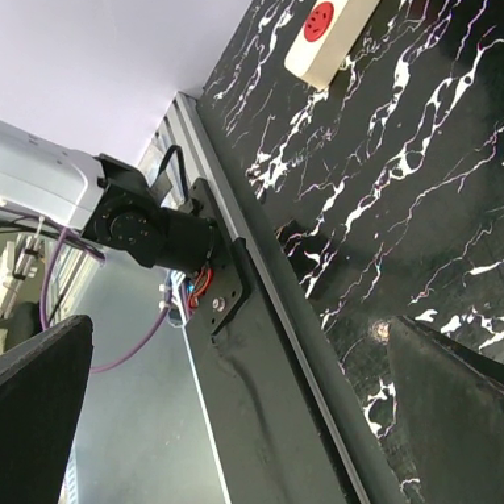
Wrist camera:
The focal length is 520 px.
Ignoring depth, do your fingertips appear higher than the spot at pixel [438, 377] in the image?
Yes.
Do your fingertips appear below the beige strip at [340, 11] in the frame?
Yes.
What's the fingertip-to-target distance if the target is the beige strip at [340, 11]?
About 37.6 cm.
